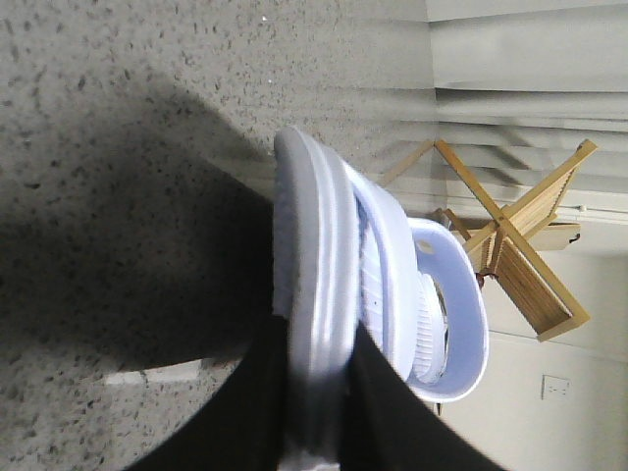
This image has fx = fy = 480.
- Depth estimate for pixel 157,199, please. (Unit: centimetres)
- 16.0 cm
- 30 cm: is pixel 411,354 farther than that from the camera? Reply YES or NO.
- NO
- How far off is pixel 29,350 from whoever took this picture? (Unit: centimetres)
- 12.1 cm
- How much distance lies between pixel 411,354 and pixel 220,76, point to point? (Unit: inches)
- 4.9 in
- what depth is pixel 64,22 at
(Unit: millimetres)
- 120 mm
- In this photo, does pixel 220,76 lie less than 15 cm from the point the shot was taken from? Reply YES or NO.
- NO
